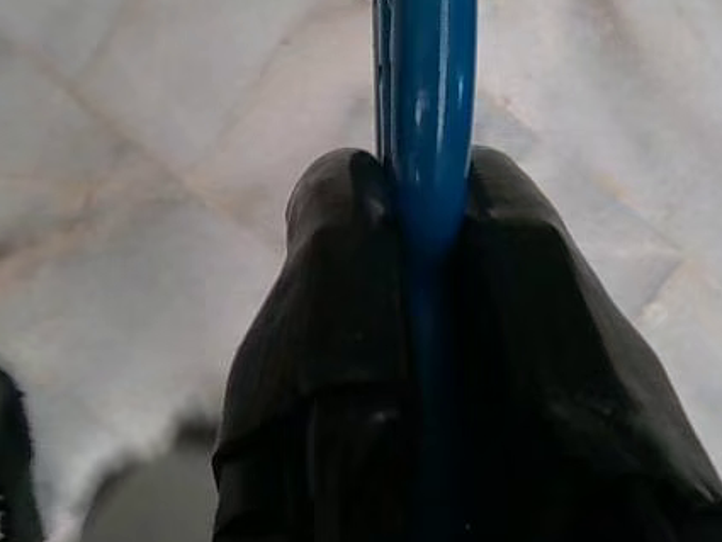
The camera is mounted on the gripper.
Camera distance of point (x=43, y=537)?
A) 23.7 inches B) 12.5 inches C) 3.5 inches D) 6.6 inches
A
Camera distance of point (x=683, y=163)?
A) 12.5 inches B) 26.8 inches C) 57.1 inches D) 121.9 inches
B
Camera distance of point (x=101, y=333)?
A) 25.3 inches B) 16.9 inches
A
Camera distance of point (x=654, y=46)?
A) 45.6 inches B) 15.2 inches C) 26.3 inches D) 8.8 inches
C
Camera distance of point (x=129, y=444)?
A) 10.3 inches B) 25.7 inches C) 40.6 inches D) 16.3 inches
B
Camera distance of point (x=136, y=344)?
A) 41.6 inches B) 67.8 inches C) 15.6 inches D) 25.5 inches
D
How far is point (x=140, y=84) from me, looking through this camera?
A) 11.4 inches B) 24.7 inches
B
